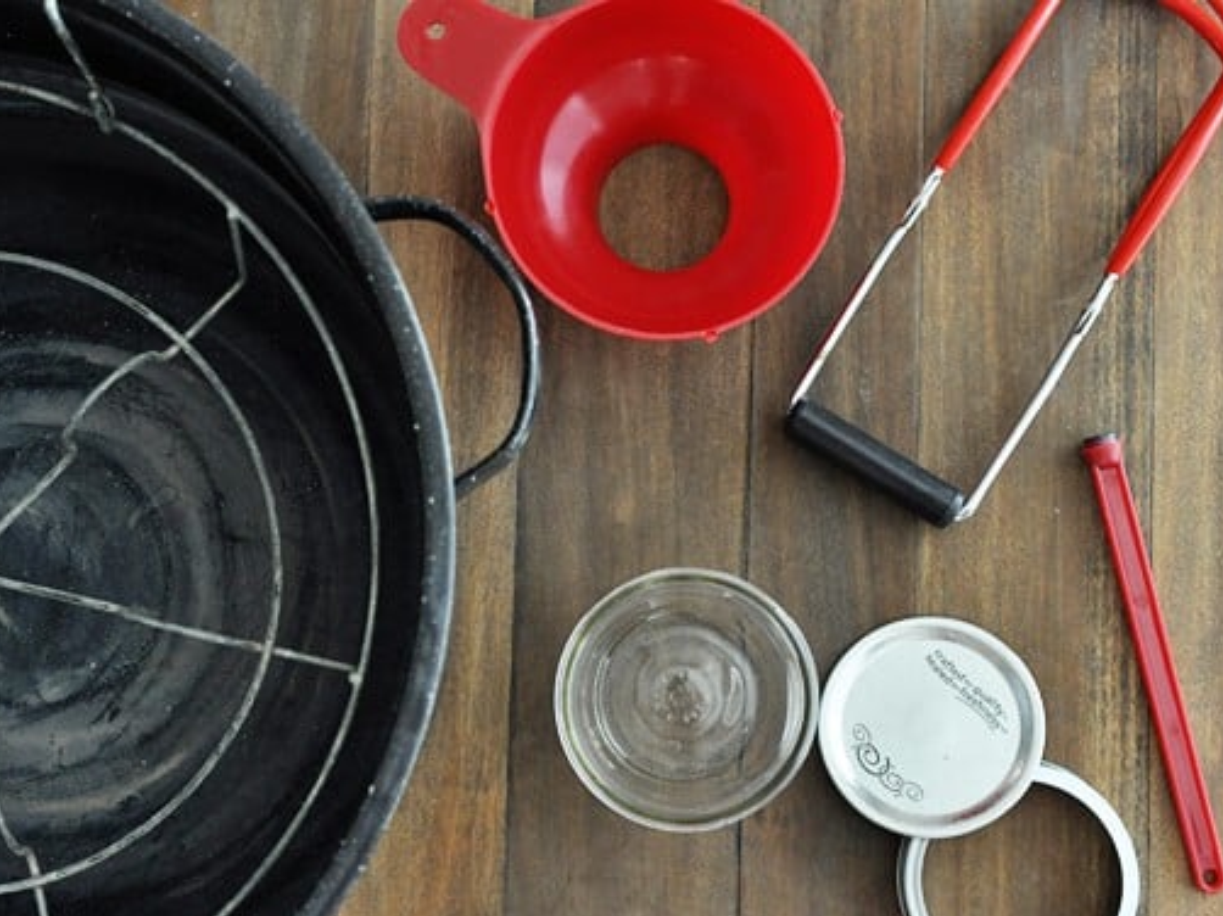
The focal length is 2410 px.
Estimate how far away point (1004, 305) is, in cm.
86.3
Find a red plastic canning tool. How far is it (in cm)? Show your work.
Pixel: (1156, 663)
Opposite edges: (1097, 439), (1214, 887)
Size in the image = sqrt((1214 - 1097)^2 + (887 - 439)^2) = 463 px
Real size: about 16.4 cm
Depth = focal length * real size / size in the image = 2410 * 16.4 / 463 = 85.4 cm
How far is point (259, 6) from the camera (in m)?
0.864
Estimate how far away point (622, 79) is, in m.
0.869
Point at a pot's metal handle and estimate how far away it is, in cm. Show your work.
Pixel: (522, 317)
Opposite edges: (444, 205), (520, 451)
Size in the image = sqrt((520 - 444)^2 + (451 - 205)^2) = 257 px
Real size: about 8.0 cm
Depth = focal length * real size / size in the image = 2410 * 8.0 / 257 = 75.0 cm
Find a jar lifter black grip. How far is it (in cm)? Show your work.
Pixel: (875, 464)
Opposite edges: (790, 412), (958, 512)
Size in the image = sqrt((958 - 790)^2 + (512 - 412)^2) = 196 px
Real size: about 6.8 cm
Depth = focal length * real size / size in the image = 2410 * 6.8 / 196 = 83.6 cm
